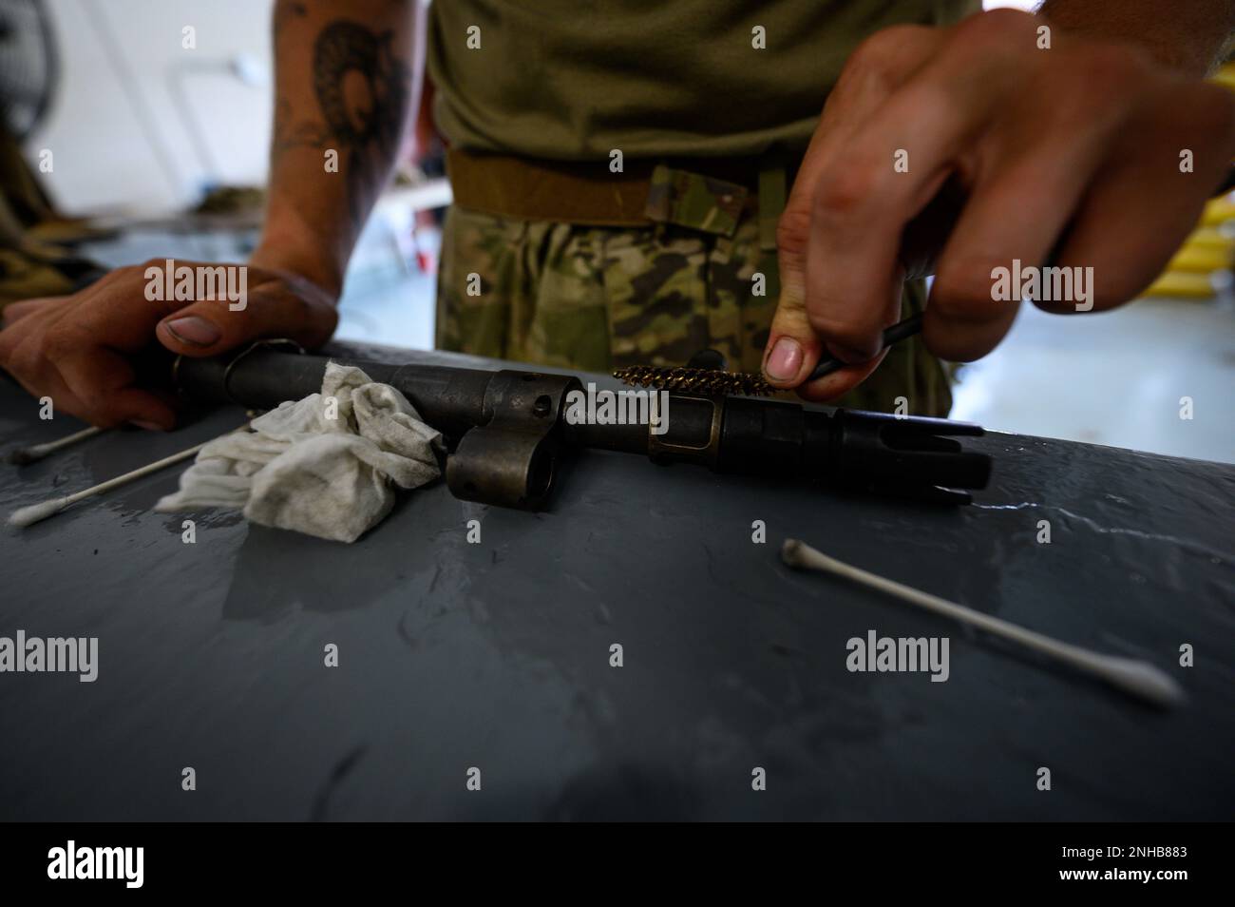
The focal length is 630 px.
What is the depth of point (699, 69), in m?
0.335
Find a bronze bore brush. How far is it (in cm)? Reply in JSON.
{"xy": [740, 378], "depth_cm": 27.7}
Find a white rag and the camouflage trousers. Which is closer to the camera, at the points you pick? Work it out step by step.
White rag: pixel (317, 461), depth: about 23.7 cm
Camouflage trousers: pixel (636, 303), depth: about 39.6 cm
Compare the depths: 23.7 < 39.6
Closer: white rag
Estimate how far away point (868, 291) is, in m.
0.215
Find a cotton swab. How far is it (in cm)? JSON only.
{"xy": [1040, 643], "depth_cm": 19.3}
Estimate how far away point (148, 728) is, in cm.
19.2
